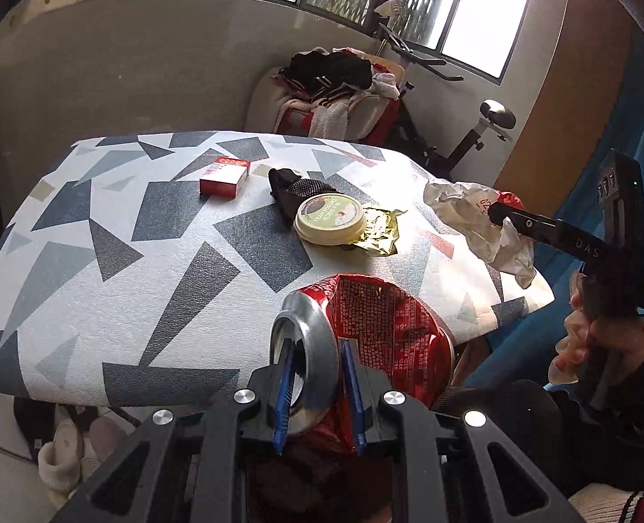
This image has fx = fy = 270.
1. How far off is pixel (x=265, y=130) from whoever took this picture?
46.4 inches.
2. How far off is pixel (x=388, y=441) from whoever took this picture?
2.4 inches.
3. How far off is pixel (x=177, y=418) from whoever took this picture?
2.4 inches.
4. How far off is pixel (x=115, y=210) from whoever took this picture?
11.2 inches.
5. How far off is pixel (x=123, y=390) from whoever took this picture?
5.9 inches.
